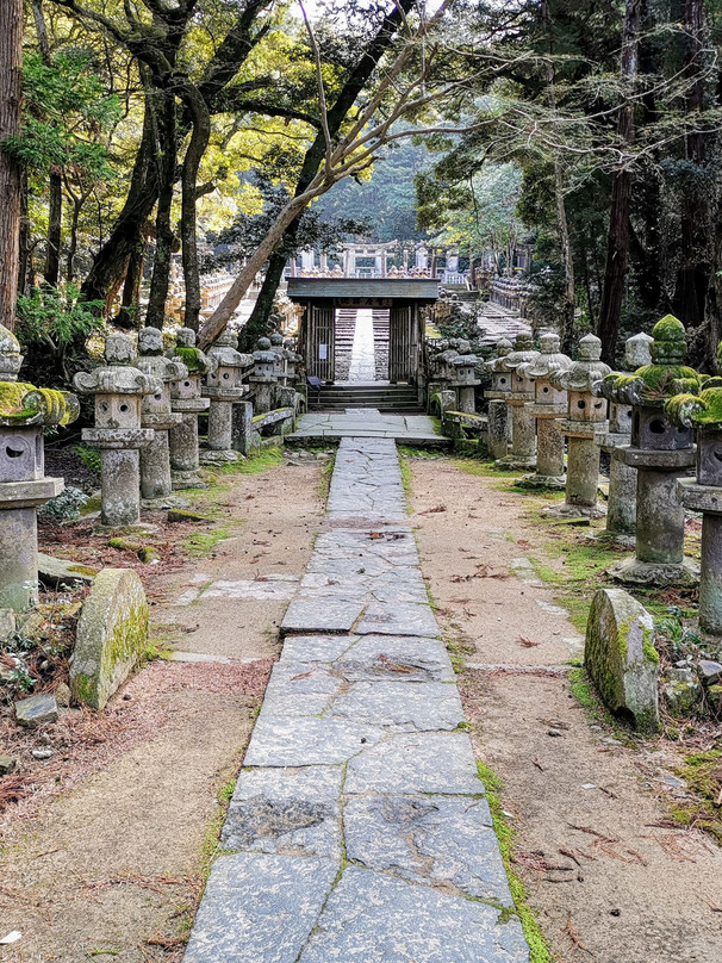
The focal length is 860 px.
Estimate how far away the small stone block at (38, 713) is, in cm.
407.0
